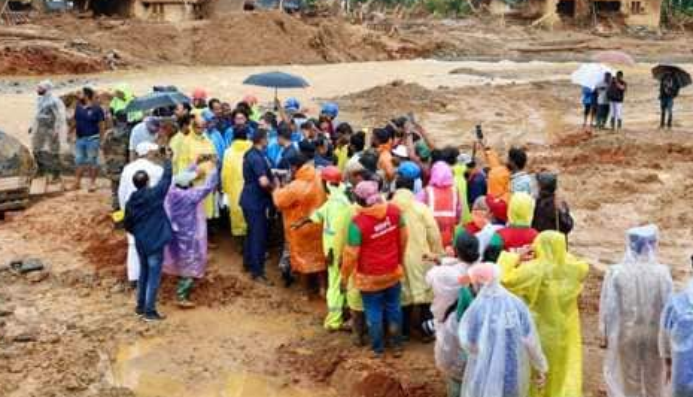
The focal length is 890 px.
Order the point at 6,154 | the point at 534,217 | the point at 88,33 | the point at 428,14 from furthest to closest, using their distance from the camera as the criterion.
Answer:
the point at 428,14 → the point at 88,33 → the point at 6,154 → the point at 534,217

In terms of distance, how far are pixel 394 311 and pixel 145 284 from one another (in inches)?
98.8

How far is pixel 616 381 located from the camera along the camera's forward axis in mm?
5687

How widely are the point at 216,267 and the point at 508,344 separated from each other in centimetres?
491

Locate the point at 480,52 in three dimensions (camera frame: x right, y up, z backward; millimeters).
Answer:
(6445, 6976, -42474)

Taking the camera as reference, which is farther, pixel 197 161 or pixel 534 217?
pixel 197 161

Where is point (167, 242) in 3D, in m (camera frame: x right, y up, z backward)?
(-1.65, -0.41, -8.28)

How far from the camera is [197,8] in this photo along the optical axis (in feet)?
142

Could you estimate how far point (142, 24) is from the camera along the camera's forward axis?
124 ft

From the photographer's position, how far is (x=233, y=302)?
28.8 feet

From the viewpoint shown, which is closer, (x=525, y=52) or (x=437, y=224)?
(x=437, y=224)

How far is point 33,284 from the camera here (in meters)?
9.06

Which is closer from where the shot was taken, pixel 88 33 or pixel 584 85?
pixel 584 85

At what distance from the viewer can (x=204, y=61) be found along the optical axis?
3621 cm

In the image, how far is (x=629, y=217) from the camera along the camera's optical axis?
1241cm

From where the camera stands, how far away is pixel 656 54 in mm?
40459

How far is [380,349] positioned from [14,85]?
981 inches

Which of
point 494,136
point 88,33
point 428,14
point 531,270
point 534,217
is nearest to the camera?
point 531,270

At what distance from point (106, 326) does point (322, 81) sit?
2435cm

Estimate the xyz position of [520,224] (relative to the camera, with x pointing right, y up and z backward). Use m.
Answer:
(1.22, -0.18, -6.16)

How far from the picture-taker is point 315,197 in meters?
8.50

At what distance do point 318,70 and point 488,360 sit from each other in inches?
1203

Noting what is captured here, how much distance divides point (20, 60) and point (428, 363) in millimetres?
28833
